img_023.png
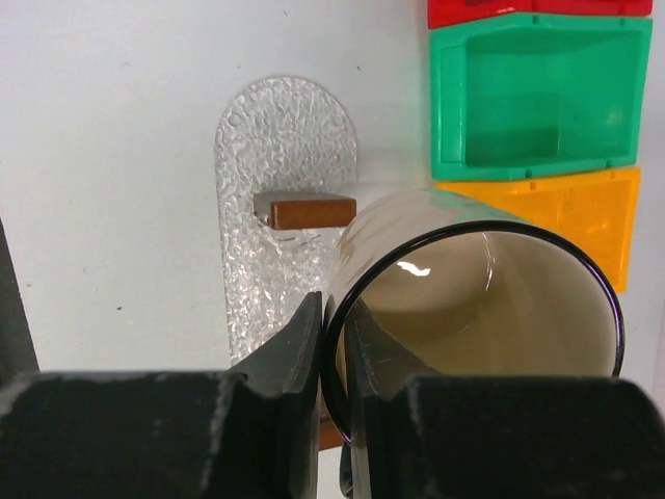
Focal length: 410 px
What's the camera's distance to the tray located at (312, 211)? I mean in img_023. 27.0cm.
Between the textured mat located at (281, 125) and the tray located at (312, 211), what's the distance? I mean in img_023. 10.4cm.
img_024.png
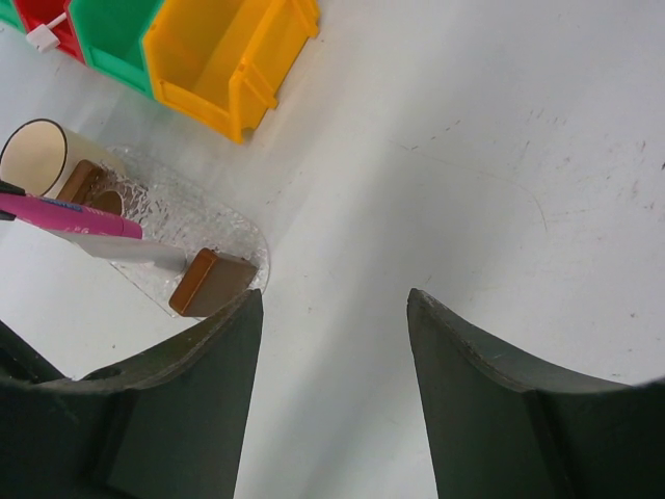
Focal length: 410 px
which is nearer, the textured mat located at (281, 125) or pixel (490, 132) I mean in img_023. The textured mat located at (281, 125).
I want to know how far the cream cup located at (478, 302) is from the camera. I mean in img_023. 18.6cm.
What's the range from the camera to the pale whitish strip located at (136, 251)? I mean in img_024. 30.2cm.
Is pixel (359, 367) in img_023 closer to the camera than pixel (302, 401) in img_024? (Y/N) Y.
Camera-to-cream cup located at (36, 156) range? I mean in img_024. 42.7cm.
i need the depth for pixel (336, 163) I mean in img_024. 40.4cm.
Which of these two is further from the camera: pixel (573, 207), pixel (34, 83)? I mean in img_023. Pixel (573, 207).
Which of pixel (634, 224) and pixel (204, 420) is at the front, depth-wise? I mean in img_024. Pixel (204, 420).
